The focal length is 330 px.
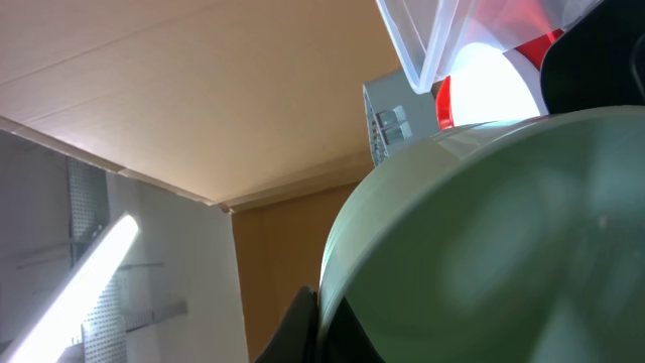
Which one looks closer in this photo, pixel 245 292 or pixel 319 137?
pixel 319 137

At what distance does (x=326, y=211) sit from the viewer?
1.19 metres

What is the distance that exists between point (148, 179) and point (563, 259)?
1056 millimetres

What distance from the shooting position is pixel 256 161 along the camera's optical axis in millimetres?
1027

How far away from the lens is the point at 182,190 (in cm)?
112.0

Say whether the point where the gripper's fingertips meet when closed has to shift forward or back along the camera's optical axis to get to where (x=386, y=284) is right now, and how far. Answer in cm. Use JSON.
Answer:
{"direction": "forward", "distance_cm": 3.7}

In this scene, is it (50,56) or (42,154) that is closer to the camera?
(50,56)

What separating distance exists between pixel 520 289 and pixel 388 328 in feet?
0.19

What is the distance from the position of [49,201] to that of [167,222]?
0.81 meters

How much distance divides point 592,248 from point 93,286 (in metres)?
2.23

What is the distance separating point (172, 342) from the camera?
239.8 centimetres

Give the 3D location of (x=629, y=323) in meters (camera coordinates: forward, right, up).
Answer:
(0.123, 0.117, -0.054)

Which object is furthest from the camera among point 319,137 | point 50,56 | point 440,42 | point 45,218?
point 45,218

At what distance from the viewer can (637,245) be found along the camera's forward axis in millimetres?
122

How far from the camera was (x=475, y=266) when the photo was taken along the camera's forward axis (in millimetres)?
138

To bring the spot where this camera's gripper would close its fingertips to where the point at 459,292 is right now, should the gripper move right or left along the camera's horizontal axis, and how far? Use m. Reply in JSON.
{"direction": "right", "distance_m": 0.060}

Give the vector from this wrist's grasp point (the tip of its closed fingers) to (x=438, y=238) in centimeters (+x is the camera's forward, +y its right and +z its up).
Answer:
(3.9, 4.9, 1.1)

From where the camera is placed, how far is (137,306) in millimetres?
2246

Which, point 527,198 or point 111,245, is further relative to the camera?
point 111,245

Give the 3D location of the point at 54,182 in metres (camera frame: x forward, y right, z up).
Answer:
(2.083, -1.703, -0.008)

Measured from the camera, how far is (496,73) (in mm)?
299

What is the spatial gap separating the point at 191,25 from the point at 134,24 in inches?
3.21

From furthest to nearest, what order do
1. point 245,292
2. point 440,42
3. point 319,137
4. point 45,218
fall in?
point 45,218
point 245,292
point 319,137
point 440,42

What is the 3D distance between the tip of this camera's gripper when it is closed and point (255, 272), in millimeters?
1184

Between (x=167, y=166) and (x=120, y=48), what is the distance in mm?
462

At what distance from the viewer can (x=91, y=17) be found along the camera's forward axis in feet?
1.52

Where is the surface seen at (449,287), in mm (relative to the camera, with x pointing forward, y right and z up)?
(140, 56, -46)
